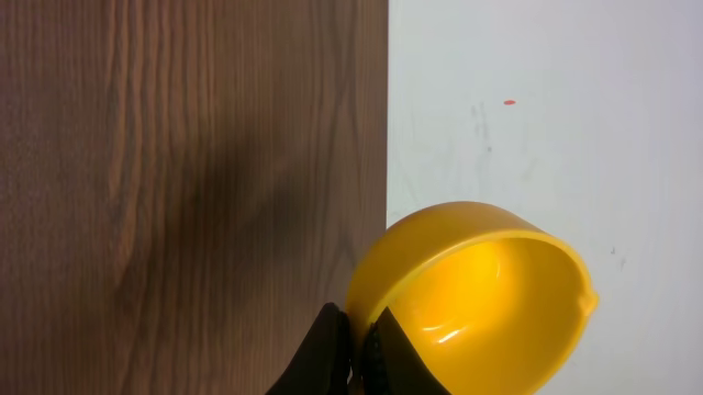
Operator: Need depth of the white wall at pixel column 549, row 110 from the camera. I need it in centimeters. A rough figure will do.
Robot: 39
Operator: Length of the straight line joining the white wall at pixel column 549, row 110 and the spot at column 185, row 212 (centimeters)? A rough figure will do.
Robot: 38
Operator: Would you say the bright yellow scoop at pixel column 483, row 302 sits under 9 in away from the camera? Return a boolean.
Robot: true
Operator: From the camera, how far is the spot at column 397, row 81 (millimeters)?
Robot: 501
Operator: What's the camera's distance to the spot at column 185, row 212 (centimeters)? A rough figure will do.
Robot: 29
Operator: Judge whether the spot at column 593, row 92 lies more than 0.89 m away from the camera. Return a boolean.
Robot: false
